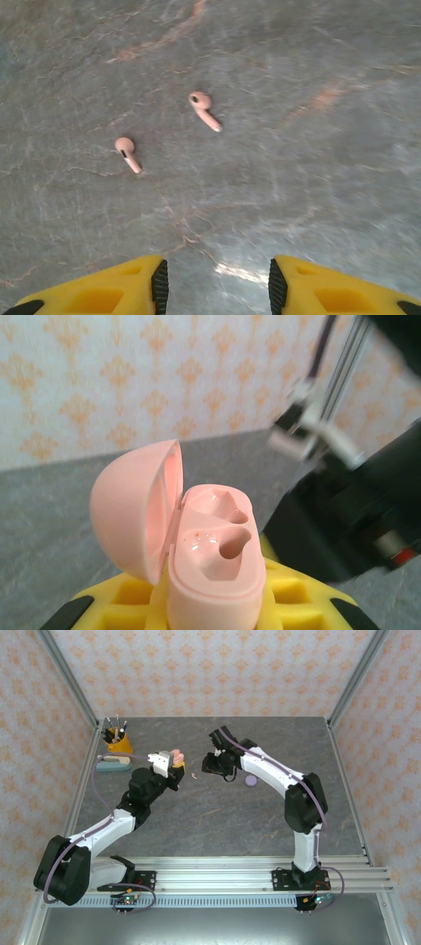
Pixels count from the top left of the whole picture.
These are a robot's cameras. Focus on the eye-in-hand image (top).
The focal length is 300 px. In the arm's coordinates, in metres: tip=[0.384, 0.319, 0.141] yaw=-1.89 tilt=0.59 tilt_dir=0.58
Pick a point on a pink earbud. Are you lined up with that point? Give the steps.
Pink earbud: at (204, 110)
Spot straight below the gripper: (302, 192)
Error right in the image: about -0.071 m
Error up in the image: about 0.056 m
Image right, in the arm's axes = (cos(yaw), sin(yaw)) = (cos(-1.89), sin(-1.89)) = (-0.314, -0.949)
Image up, in the arm's axes = (-sin(yaw), cos(yaw)) = (0.949, -0.314)
Move = error right * image right + error up * image up = -0.071 * (-0.314, -0.949) + 0.056 * (0.949, -0.314) = (0.075, 0.050) m
New position = tip + move = (0.384, 0.319) + (0.075, 0.050) = (0.459, 0.369) m
Length of the move = sqrt(0.075^2 + 0.050^2) = 0.090 m
Lined up (within 0.02 m)? 0.090 >= 0.02, so no
